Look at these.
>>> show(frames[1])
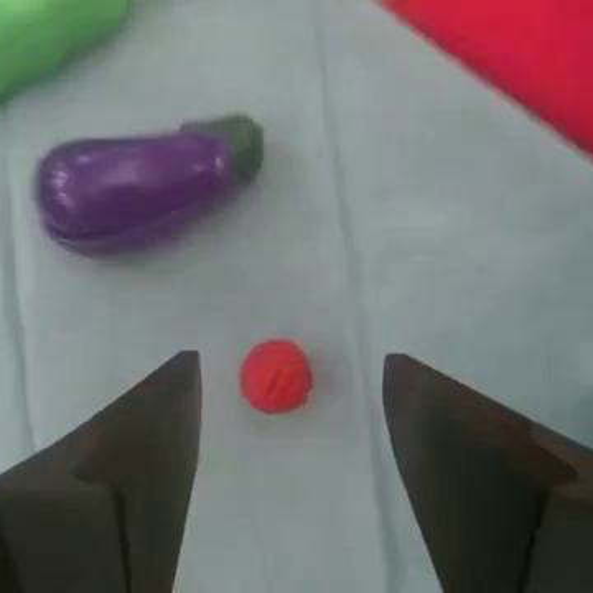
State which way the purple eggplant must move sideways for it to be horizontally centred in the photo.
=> right
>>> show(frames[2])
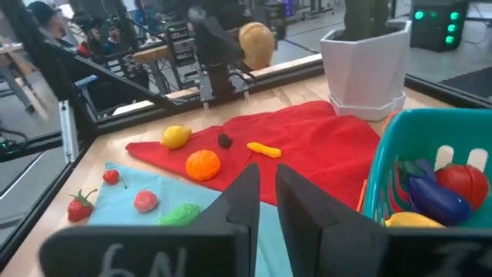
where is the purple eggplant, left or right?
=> right
